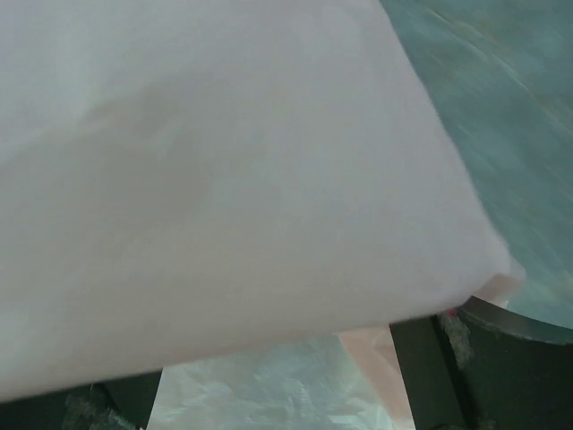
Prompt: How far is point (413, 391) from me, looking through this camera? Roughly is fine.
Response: Roughly 4 inches from the viewpoint.

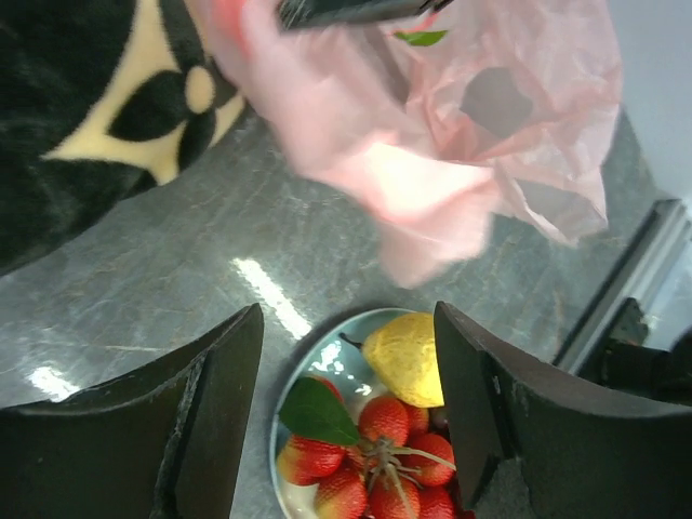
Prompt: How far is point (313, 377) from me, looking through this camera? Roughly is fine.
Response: Roughly 13 inches from the viewpoint.

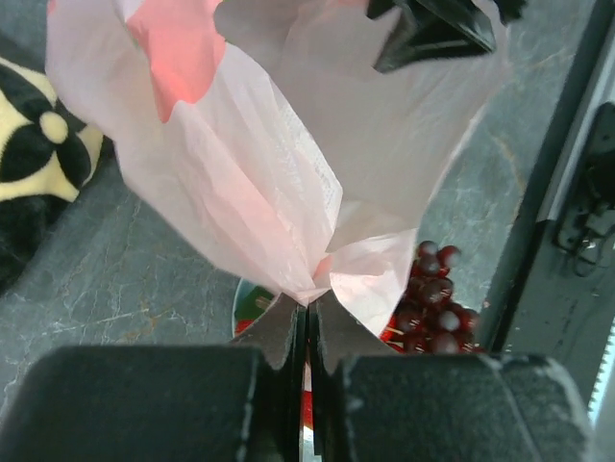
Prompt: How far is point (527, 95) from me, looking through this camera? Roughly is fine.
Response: Roughly 18 inches from the viewpoint.

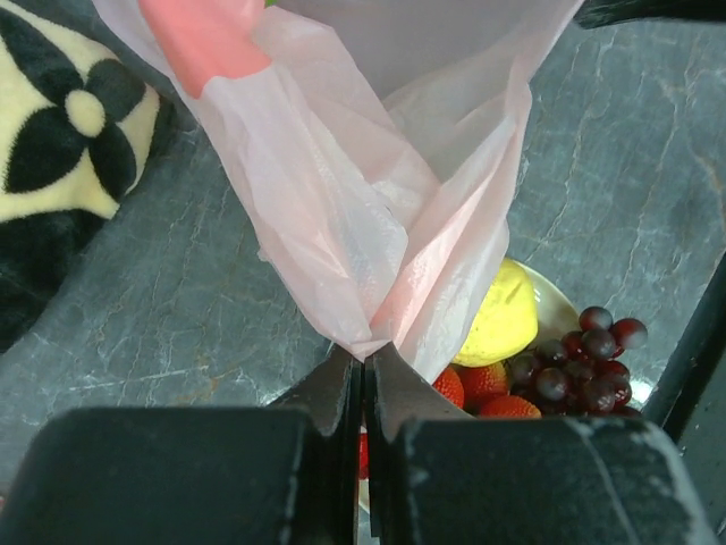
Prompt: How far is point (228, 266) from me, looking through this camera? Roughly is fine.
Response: Roughly 12 inches from the viewpoint.

